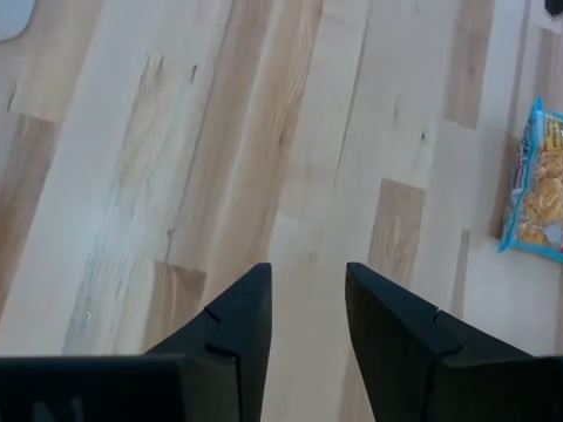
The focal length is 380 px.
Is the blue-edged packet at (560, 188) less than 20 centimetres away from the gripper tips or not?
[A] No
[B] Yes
A
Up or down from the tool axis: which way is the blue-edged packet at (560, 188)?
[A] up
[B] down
B
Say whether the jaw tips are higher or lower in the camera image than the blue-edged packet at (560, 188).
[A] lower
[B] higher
A
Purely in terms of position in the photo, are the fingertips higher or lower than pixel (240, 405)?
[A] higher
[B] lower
A
